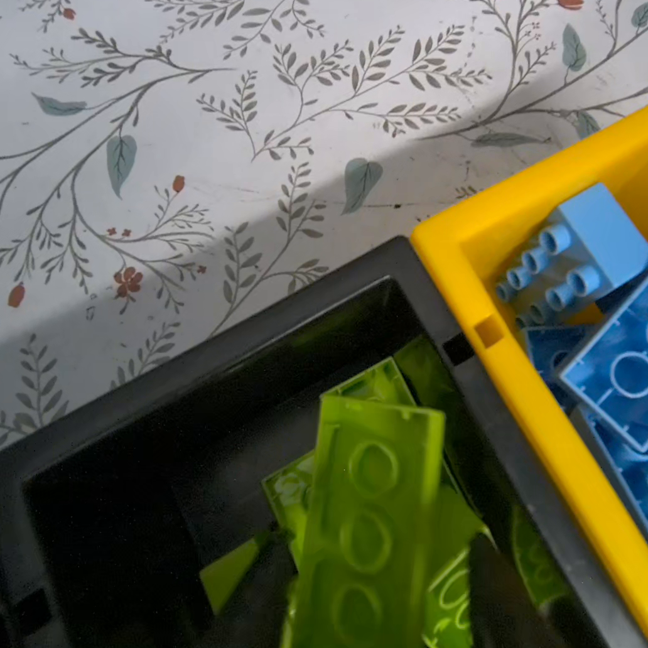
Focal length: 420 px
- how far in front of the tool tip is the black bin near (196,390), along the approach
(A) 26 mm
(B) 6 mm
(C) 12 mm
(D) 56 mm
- A
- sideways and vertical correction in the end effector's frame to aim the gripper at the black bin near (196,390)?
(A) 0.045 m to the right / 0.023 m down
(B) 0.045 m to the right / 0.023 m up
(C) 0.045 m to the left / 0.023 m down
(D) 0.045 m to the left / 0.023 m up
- D
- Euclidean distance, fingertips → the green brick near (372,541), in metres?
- 0.008 m.
